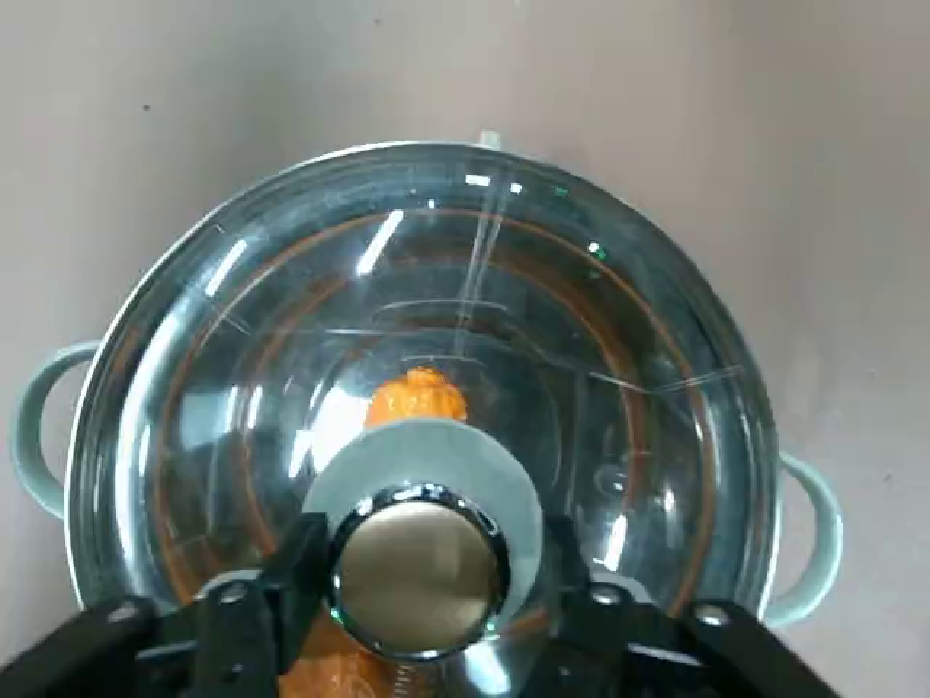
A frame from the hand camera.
Check whether the lid located at (475, 265) sits less than 5.7 cm away from the jaw tips.
(A) No
(B) Yes
-> A
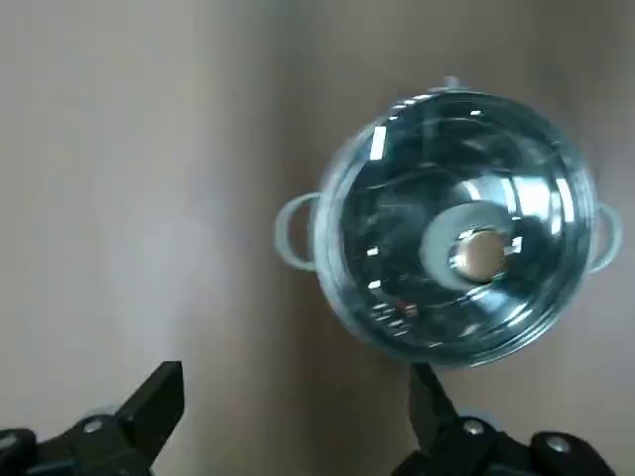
Check whether the lid located at (452, 218) sits less than 40 cm away from the jaw tips.
(A) No
(B) Yes
-> B
